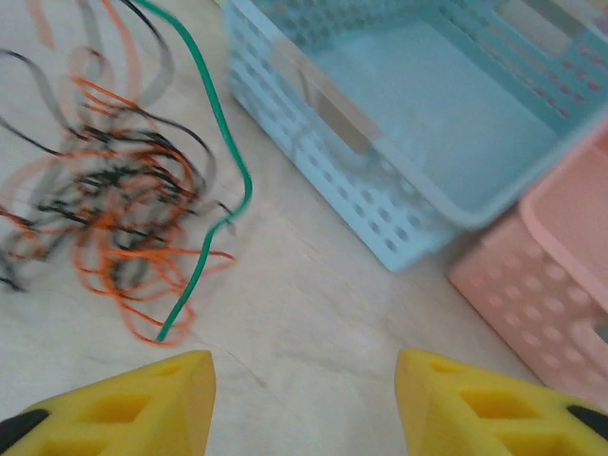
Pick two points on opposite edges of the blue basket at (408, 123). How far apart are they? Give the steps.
Physical size ≈ 20.4 cm
Edges: (269, 135), (585, 135)
Size in pixels = 585 − 269 = 316 px
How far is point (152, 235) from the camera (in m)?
0.215
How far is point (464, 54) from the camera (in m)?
0.400
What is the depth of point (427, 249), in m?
0.207
